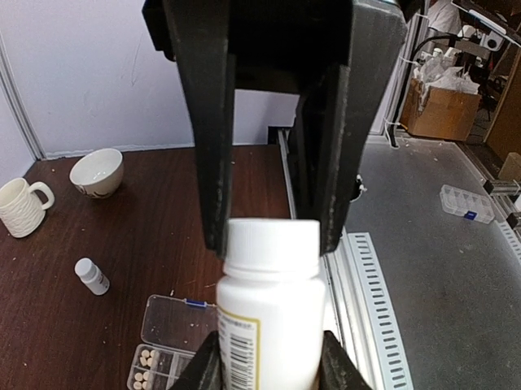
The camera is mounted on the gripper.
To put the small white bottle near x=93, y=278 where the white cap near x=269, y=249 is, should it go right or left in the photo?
Right
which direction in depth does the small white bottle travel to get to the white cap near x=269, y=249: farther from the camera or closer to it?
Closer
